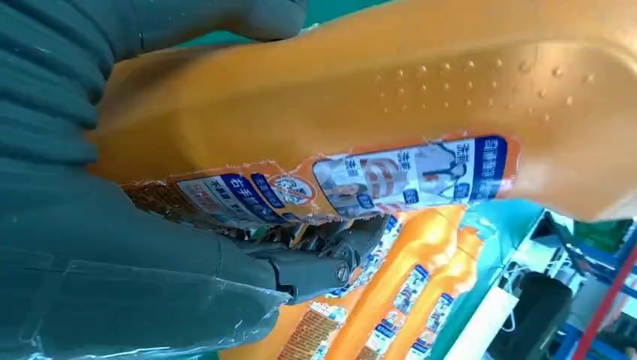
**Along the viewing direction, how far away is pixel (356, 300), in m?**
around 0.300 m

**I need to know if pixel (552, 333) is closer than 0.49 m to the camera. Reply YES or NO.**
NO

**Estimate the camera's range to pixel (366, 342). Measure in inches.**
around 13.2 in

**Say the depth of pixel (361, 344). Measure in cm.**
around 33.5 cm

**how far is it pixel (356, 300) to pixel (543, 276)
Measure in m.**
around 0.838 m

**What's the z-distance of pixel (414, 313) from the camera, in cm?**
around 41.1 cm

